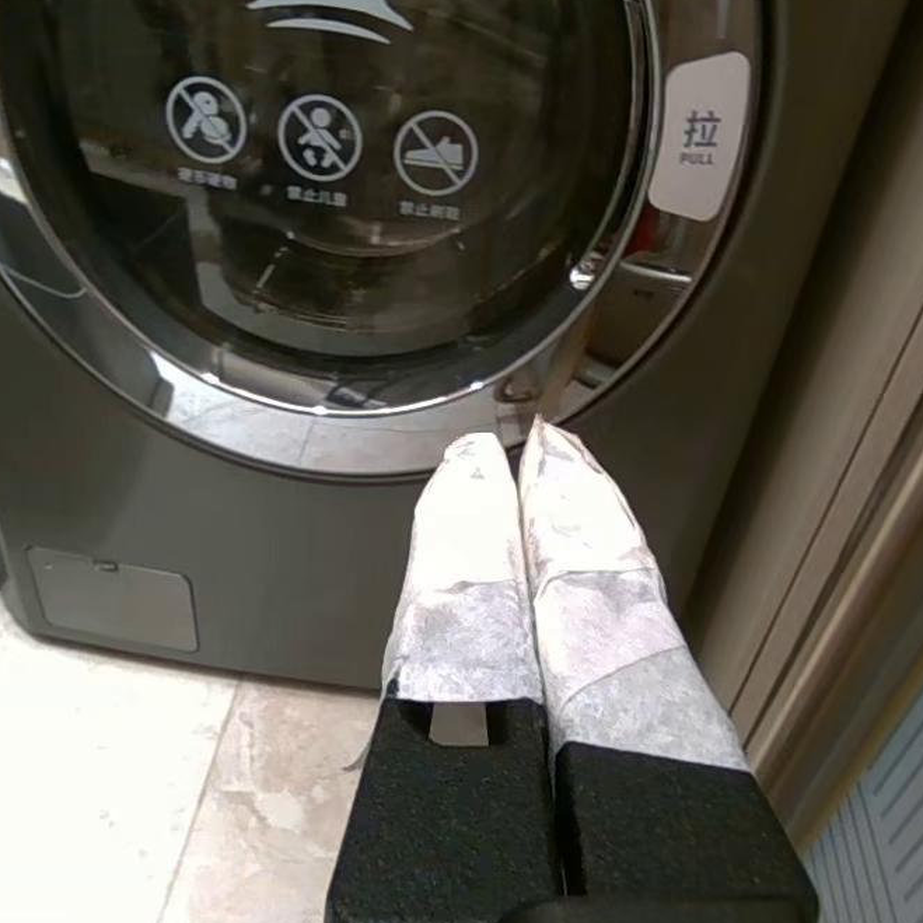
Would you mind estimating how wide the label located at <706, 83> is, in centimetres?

5.2 centimetres

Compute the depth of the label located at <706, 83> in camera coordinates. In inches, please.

21.6 inches

